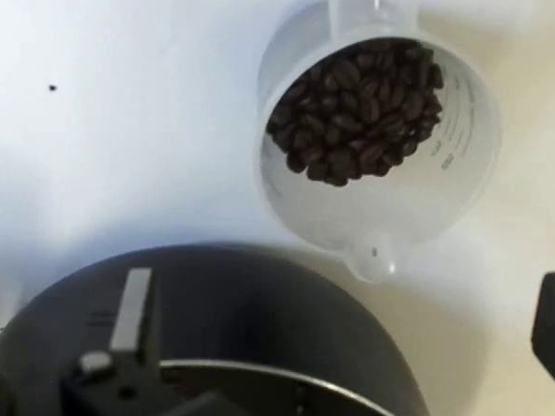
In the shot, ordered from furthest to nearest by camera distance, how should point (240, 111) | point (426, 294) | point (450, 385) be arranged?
point (450, 385)
point (426, 294)
point (240, 111)

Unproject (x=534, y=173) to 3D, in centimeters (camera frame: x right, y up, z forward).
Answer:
(12.7, 1.7, 35.5)

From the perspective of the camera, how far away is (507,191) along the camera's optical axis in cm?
35.8

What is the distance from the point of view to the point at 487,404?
435 mm

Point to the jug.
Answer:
(408, 200)

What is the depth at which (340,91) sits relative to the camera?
0.277m

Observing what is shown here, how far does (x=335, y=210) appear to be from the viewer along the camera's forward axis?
0.298 metres

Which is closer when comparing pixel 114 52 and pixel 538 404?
pixel 114 52

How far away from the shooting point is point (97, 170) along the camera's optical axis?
32.7 cm

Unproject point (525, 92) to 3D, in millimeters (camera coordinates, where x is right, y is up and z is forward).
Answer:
(114, 54, 331)

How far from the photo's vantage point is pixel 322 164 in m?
0.286

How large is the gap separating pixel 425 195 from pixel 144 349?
0.656 feet

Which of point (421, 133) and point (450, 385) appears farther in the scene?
point (450, 385)

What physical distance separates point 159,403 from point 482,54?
0.264m

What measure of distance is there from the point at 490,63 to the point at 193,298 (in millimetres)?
171

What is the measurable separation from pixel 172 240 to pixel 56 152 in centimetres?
7.3

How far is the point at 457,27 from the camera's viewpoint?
1.026 feet

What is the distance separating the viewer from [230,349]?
26.8 centimetres
